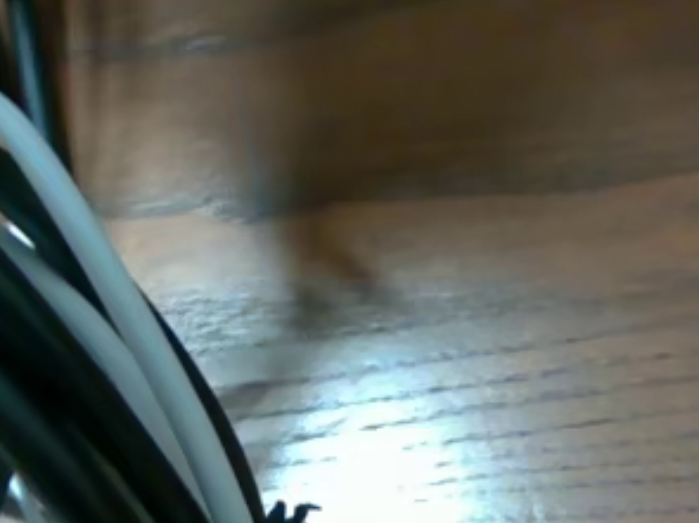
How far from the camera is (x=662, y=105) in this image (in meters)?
0.117

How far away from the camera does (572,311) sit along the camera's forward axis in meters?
0.126

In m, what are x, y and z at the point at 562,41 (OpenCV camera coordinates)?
(0.028, -0.030, 0.115)

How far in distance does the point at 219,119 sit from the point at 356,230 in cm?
2.7

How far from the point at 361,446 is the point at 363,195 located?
1.73 inches

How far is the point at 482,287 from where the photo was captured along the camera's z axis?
12.5 cm

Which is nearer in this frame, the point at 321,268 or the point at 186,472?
the point at 186,472

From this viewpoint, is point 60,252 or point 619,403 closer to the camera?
point 60,252

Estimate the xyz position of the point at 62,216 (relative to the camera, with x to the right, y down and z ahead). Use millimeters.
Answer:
(-30, -5, 78)

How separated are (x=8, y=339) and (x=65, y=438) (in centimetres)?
1.1

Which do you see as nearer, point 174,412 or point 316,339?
point 174,412

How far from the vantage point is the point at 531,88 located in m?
0.117

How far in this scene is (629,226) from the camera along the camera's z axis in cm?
12.2

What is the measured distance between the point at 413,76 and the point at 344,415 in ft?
0.184

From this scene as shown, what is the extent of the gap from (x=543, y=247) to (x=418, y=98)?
0.030 metres

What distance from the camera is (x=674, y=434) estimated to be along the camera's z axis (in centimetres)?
13.1

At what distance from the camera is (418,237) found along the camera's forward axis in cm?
12.3

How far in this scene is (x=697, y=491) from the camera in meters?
0.134

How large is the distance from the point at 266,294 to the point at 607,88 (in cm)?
5.8

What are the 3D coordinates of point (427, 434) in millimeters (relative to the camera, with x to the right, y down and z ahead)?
(13, 30, 133)

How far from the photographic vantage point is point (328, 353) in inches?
5.09
